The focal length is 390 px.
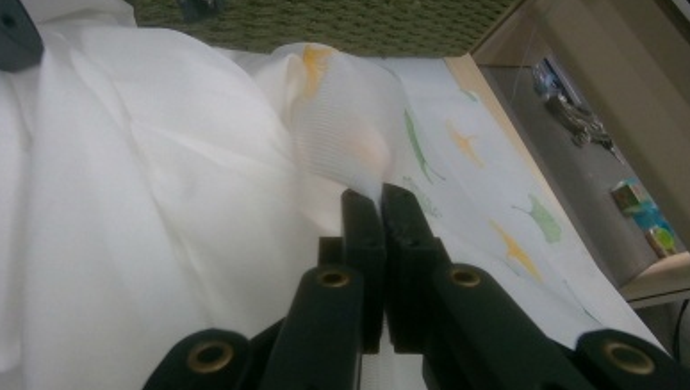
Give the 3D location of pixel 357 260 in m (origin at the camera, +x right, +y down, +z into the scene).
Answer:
(0.002, 0.013, 0.078)

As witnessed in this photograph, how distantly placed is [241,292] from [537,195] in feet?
1.140

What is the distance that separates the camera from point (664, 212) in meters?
1.128

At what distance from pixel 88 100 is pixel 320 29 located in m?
0.204

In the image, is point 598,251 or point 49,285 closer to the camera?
point 49,285

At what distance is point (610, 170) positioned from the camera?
161.2 cm

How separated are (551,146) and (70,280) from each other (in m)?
1.651

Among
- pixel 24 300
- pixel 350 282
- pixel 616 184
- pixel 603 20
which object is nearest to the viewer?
pixel 350 282

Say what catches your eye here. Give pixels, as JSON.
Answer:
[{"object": "cloth", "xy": [339, 136]}]

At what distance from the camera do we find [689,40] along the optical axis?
1.048m

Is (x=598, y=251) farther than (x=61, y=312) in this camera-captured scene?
Yes

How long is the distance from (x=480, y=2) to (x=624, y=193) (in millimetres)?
1436

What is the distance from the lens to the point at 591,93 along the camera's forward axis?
1266mm

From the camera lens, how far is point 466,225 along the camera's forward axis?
1.156ft

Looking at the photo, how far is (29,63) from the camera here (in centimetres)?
19.0

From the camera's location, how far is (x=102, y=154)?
0.613 ft

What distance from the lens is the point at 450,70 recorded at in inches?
17.68

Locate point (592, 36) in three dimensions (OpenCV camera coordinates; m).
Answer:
(0.792, -0.508, 1.236)
